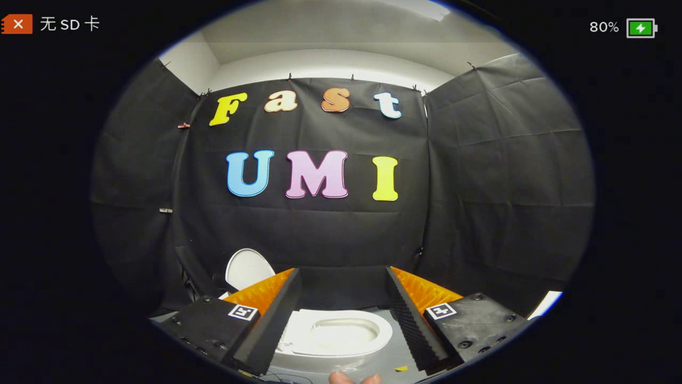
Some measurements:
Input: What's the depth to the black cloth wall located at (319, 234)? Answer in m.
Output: 0.963 m
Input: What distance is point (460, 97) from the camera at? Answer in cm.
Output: 78.0 cm
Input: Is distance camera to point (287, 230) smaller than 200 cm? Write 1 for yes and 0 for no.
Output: 1
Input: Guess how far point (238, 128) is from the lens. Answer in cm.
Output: 92.0 cm
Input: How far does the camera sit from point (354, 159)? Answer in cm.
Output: 103.5 cm
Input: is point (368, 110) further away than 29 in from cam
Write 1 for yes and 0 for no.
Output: 1
